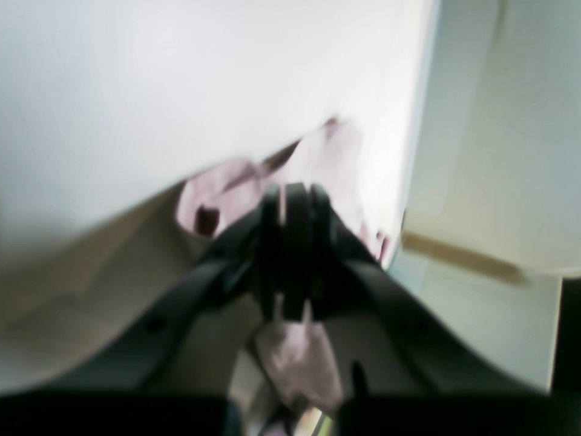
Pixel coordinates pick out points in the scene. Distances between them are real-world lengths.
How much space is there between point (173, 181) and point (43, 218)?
0.215 ft

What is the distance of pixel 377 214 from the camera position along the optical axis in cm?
62.8

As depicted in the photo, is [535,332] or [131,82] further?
[535,332]

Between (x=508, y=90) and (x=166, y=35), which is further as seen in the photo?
(x=508, y=90)

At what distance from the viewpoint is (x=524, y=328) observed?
898 millimetres

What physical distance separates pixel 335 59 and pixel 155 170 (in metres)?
0.22

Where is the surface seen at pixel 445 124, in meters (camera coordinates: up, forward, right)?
(0.200, 0.706, 0.333)

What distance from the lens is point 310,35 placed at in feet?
0.86

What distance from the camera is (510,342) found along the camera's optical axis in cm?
88.7

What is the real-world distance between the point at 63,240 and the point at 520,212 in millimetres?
881

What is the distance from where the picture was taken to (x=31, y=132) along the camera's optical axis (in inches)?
4.77

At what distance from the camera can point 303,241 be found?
0.314 feet

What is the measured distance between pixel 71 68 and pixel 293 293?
12.2 cm

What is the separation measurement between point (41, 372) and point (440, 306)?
1027 mm

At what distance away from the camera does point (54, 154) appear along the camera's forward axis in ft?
0.42

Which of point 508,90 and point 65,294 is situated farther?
point 508,90

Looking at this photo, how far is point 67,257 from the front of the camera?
14.3cm

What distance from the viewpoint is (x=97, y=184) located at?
14.7 cm

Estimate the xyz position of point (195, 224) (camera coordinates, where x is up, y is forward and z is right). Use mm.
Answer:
(-4, 201, -58)

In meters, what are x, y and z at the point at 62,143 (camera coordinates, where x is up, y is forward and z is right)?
(0.030, 0.131, -0.091)

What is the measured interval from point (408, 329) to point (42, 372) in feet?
0.54

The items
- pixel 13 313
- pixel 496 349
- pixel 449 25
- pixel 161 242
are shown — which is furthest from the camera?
pixel 496 349

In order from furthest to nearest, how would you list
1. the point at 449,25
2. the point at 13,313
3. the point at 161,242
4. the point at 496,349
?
the point at 496,349, the point at 449,25, the point at 161,242, the point at 13,313
